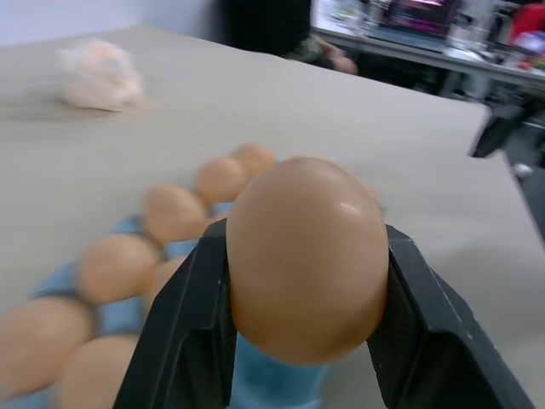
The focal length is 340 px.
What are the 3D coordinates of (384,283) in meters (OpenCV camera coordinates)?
(0.025, 0.016, 0.071)

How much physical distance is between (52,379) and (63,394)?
13mm

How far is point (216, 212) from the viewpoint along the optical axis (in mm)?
226

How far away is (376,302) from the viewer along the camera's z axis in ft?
0.229

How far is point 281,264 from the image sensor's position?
67mm

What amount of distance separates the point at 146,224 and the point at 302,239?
16.5 cm

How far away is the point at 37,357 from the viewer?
0.134 meters

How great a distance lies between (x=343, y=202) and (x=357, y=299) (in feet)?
0.066

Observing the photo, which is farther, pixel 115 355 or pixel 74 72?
pixel 74 72

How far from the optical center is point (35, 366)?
0.134 m

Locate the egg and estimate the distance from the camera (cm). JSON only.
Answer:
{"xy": [303, 256], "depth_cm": 6.6}

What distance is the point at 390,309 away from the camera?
7.0cm

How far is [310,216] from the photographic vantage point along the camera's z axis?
68 mm

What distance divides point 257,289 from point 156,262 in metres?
0.126

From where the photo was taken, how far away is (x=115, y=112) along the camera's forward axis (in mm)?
413

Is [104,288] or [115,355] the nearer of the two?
[115,355]

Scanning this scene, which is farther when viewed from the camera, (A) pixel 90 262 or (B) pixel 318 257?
(A) pixel 90 262

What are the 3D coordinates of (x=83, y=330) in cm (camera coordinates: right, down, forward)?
(-8.1, 5.4, 14.5)
